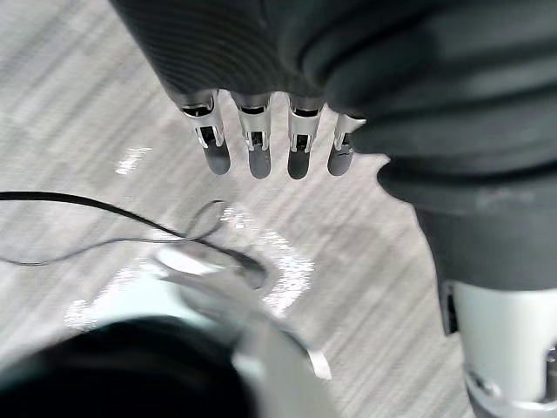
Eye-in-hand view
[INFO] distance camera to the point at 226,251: 57.1 cm
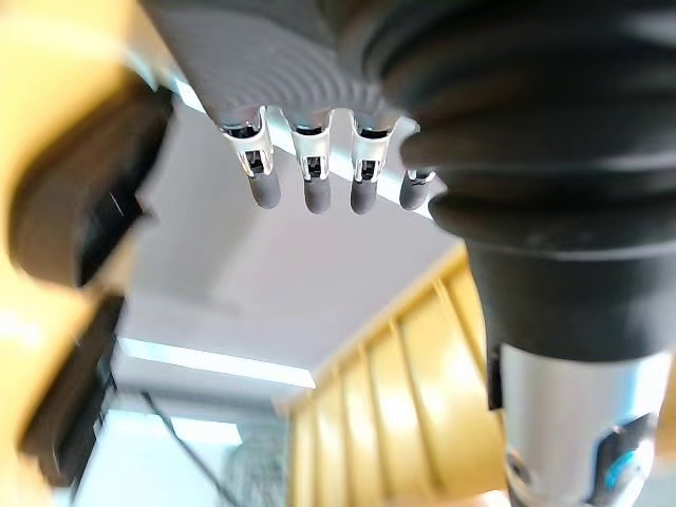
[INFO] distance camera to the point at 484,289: 7.5 cm
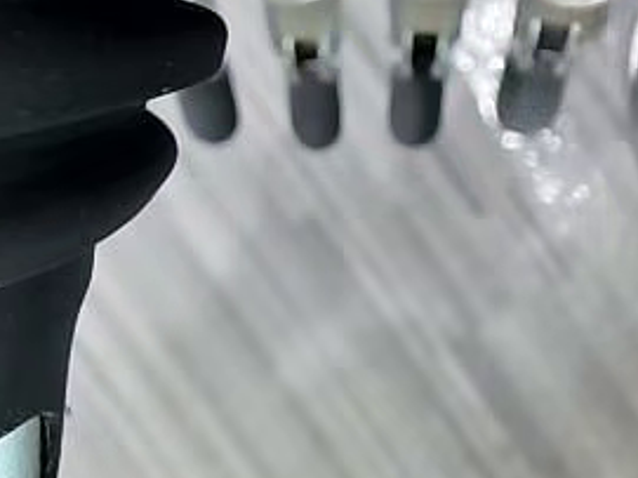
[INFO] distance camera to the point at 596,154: 54.9 cm
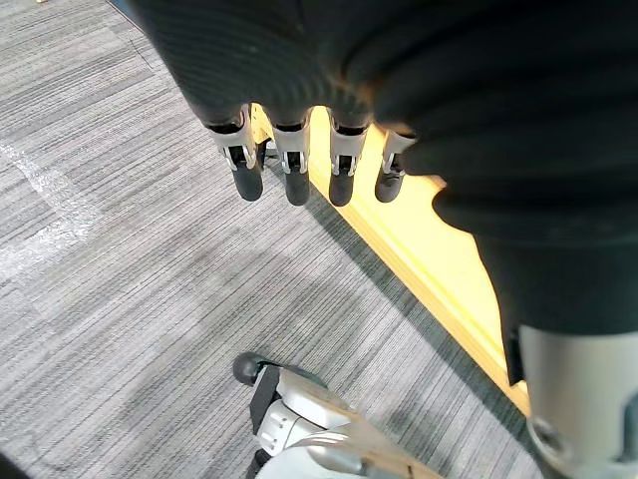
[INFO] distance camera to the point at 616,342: 6.3 cm
